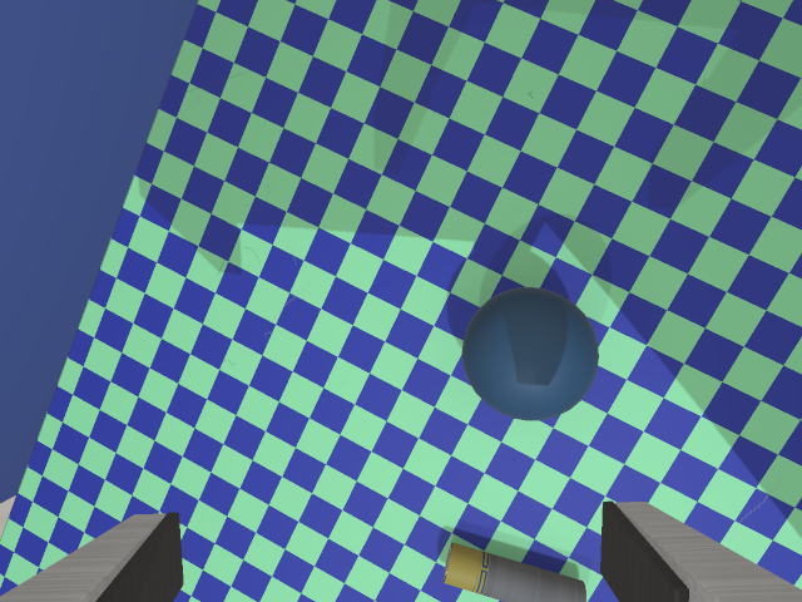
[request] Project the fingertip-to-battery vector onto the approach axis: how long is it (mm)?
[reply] About 77 mm.
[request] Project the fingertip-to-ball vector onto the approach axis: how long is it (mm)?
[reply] About 49 mm.
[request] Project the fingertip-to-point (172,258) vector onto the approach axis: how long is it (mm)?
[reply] About 117 mm.
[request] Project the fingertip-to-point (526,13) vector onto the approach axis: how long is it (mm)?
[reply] About 92 mm.
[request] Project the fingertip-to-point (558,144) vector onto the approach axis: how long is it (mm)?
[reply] About 90 mm.
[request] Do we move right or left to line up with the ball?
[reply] That's right.
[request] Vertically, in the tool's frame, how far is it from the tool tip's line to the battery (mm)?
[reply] You need 64 mm down.
